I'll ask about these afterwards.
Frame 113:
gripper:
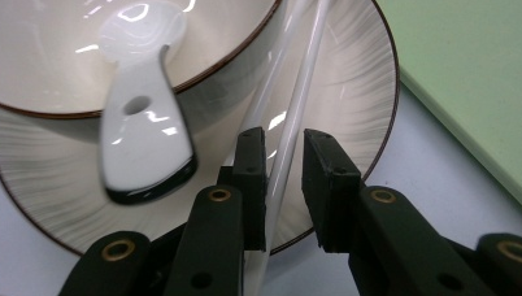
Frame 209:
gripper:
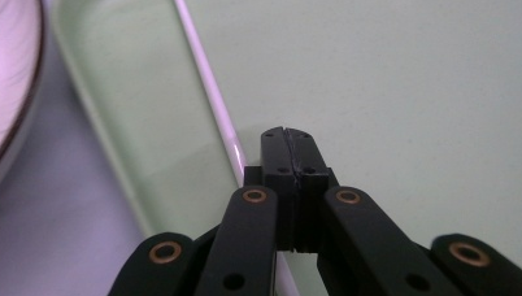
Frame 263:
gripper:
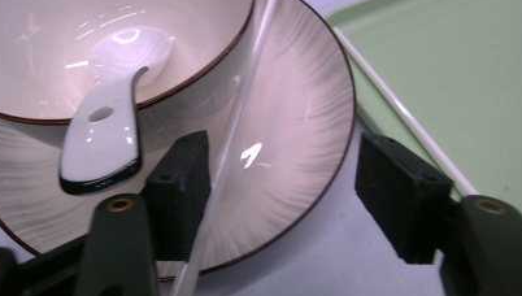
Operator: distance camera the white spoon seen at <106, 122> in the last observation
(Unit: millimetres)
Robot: I'd say 76mm.
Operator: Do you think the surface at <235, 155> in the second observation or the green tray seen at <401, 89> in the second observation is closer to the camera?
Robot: The surface at <235, 155> in the second observation.
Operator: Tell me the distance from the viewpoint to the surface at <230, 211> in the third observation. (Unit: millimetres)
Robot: The depth is 137mm.
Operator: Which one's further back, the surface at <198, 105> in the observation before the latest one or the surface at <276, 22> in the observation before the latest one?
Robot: The farther one is the surface at <276, 22> in the observation before the latest one.
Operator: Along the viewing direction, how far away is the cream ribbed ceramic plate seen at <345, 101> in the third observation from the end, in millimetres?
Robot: Depth: 139mm.
